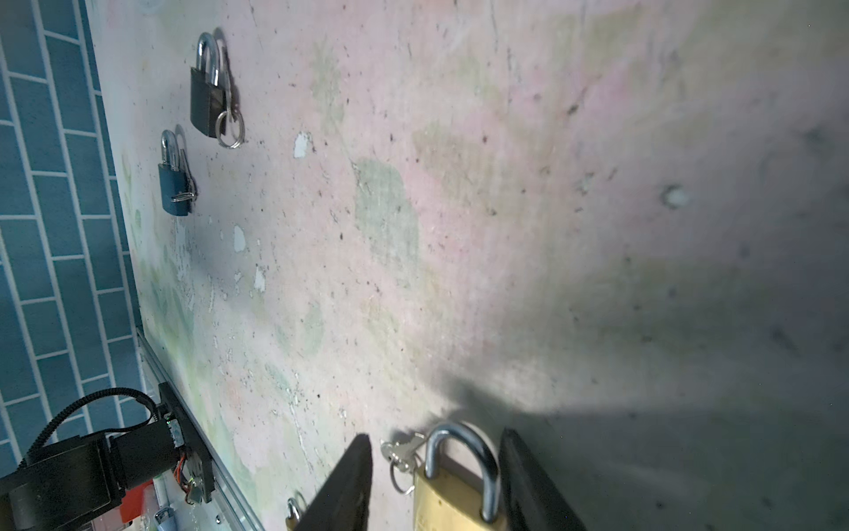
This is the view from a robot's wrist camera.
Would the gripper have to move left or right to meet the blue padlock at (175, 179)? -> left
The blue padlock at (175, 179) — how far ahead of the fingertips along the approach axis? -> approximately 192 millimeters
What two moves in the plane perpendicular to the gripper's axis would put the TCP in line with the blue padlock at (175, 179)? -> left: 207 millimeters, then up: 45 millimeters
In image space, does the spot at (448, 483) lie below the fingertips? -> yes
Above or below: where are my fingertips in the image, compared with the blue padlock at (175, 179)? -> below
